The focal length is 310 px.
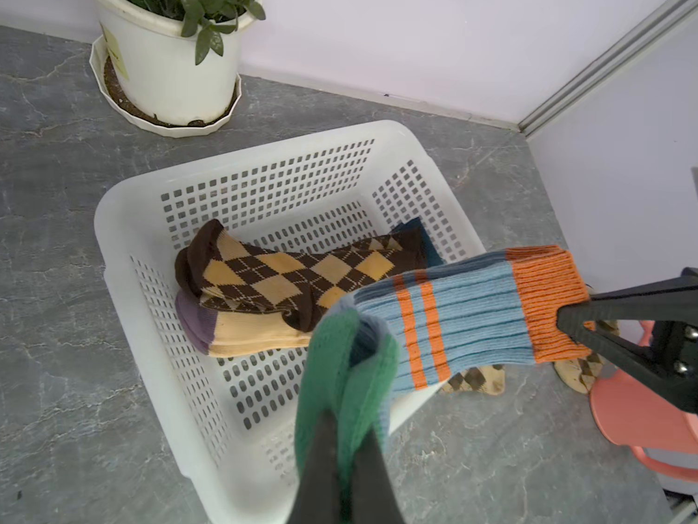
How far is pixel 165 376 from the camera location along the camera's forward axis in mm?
211

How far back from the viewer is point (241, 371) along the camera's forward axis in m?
0.329

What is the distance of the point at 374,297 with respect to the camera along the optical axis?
0.242 metres

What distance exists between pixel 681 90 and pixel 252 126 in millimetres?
712

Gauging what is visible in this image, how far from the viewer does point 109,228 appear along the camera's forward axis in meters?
0.220

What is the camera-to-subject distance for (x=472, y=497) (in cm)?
39.6

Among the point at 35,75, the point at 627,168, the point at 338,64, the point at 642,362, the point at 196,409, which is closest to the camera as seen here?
the point at 642,362

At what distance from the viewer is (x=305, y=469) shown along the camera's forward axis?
0.073m

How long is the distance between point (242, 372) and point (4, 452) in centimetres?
18.5

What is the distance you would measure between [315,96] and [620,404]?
2.129 ft

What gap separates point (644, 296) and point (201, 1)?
364 millimetres

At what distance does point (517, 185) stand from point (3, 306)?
78.0 centimetres

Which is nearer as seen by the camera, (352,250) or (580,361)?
(352,250)

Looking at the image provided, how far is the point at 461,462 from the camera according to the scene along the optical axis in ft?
1.328

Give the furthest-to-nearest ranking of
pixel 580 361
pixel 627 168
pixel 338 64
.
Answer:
pixel 627 168
pixel 580 361
pixel 338 64

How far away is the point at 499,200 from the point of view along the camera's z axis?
24.28 inches

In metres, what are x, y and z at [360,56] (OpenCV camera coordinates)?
(0.018, -0.310, 0.496)

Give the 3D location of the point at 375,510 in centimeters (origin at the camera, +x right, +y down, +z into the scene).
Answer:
(0.5, 4.4, 6.2)

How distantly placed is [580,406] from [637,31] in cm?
62.6

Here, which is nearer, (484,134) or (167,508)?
(167,508)

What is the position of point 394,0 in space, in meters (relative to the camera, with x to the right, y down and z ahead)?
(0.062, -0.341, 0.431)

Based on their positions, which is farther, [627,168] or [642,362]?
[627,168]

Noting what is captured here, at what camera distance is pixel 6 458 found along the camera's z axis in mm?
236
